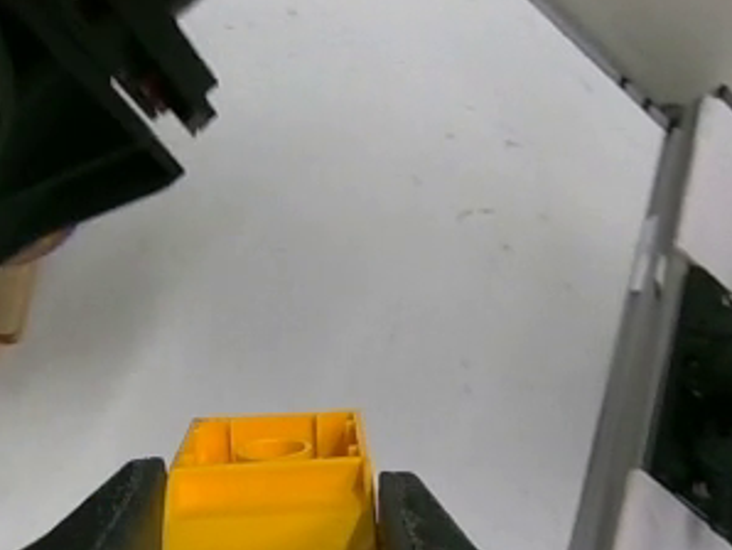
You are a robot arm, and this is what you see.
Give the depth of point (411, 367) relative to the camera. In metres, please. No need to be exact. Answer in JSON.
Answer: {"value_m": 0.54}
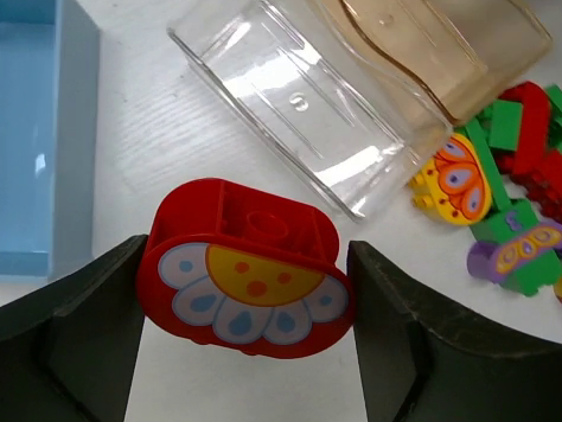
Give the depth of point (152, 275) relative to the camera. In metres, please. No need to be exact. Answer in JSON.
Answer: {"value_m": 0.12}
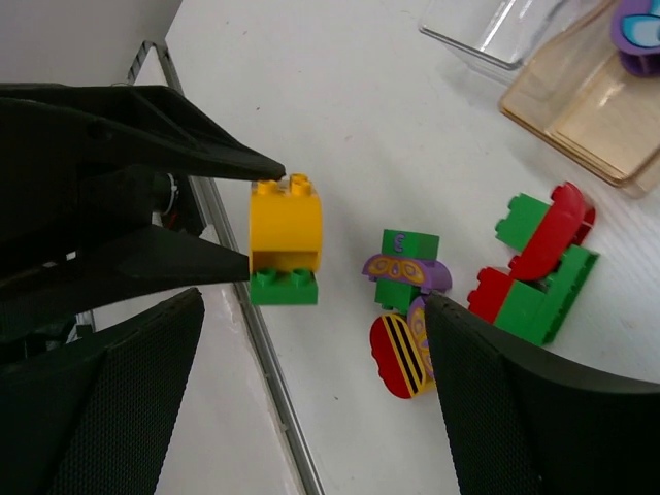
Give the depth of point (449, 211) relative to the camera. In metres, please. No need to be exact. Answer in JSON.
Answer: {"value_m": 0.31}
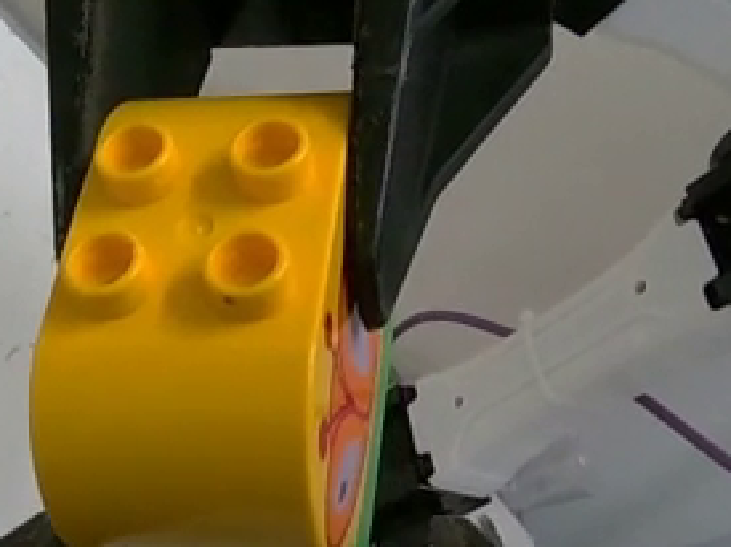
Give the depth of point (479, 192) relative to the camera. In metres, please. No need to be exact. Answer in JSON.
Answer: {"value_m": 0.87}
